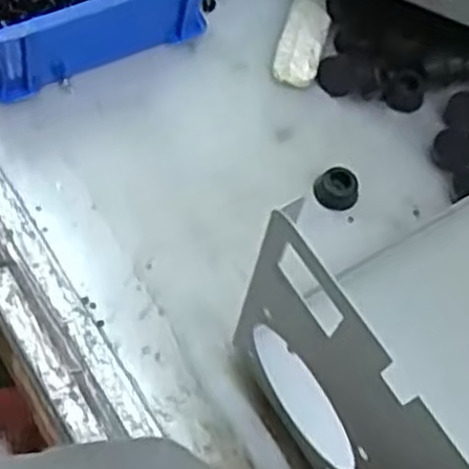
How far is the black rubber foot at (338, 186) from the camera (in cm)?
44.1
